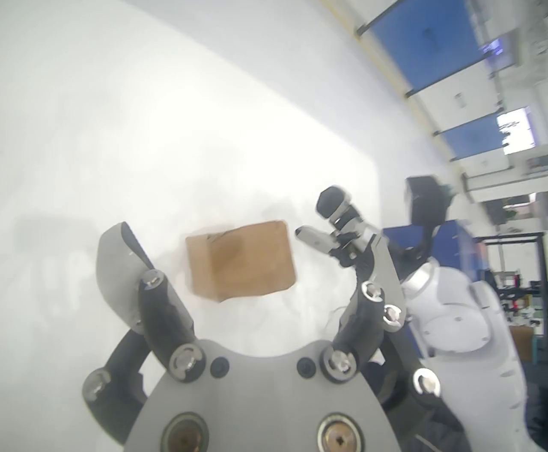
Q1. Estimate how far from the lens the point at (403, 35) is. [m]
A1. Looks like 2.270 m.

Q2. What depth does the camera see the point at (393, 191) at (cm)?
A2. 240.1 cm.

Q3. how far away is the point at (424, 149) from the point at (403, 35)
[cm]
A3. Best guess: 200.4 cm.

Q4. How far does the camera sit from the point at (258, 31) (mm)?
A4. 1392 mm, roughly.

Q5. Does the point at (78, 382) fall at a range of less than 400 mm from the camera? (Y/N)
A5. Y

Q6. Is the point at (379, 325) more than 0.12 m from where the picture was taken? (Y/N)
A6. N

